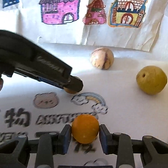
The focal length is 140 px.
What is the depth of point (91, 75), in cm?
26.6
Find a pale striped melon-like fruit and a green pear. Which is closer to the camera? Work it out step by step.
Pale striped melon-like fruit: pixel (102, 58), depth: about 26.0 cm
Green pear: pixel (151, 80), depth: about 21.8 cm
Compare the depths: 21.8 < 26.0
Closer: green pear
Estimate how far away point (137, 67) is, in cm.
31.0
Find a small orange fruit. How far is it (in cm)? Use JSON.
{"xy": [85, 128], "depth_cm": 12.8}
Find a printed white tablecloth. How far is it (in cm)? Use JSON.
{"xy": [130, 115], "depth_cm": 20.9}
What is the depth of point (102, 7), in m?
0.232
